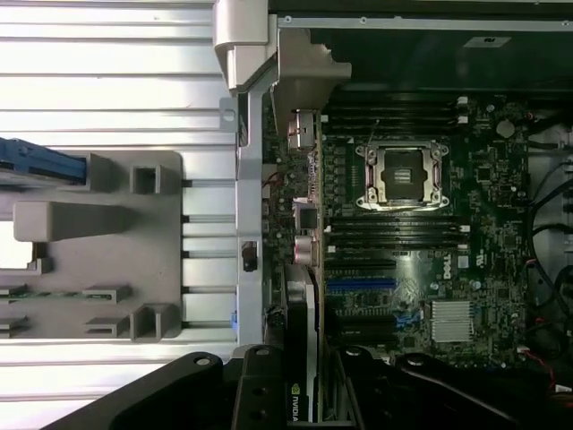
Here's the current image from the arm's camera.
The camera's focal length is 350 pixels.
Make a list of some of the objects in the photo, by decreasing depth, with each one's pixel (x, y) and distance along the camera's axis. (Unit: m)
1. green computer motherboard: [422, 204], 0.381 m
2. silver heat sink: [451, 321], 0.380 m

